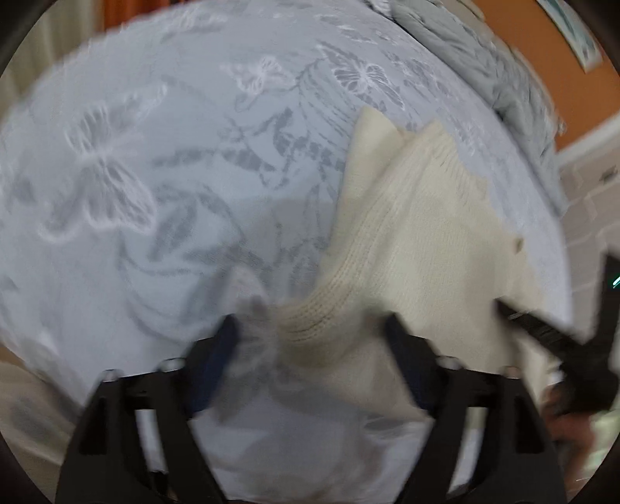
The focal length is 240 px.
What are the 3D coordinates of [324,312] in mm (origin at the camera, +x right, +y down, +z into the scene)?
(7, 28, 111)

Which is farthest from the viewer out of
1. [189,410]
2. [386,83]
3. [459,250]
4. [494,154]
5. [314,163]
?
[494,154]

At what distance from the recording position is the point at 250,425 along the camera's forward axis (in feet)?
0.34

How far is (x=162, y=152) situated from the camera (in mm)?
123

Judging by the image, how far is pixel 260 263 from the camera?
13.1cm

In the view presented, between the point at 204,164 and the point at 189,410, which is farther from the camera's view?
the point at 204,164

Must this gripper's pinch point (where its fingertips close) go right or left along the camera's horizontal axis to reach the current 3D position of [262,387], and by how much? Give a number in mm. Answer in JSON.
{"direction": "left", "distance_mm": 25}

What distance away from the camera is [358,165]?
17.2 centimetres

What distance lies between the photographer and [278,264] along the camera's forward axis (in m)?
0.13

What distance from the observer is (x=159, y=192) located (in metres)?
0.12

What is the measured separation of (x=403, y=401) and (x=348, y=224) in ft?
0.41

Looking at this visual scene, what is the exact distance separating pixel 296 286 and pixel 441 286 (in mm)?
120

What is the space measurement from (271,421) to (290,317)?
0.06 metres

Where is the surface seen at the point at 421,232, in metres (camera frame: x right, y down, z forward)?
(0.088, -0.016, 0.174)

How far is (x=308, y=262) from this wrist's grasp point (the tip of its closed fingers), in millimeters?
31

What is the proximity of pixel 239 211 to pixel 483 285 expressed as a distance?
24.7 cm

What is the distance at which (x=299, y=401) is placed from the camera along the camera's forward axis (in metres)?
0.12

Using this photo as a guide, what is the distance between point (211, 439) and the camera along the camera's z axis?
0.09 meters

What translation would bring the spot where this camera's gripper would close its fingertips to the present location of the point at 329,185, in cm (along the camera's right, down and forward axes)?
(1.5, -8.2, 3.4)

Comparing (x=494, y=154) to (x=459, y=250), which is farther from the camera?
(x=494, y=154)

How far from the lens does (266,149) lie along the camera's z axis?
152 millimetres

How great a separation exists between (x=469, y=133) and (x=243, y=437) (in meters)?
0.55

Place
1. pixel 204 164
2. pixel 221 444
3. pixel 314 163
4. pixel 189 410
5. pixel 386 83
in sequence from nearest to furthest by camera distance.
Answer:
1. pixel 189 410
2. pixel 221 444
3. pixel 204 164
4. pixel 314 163
5. pixel 386 83

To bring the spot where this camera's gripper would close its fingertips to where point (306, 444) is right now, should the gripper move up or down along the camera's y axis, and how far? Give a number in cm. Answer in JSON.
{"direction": "down", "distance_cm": 8.0}

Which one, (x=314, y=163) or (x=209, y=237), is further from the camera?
(x=314, y=163)

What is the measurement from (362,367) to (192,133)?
186mm

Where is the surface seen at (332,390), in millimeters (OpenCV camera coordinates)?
(14, 81, 124)
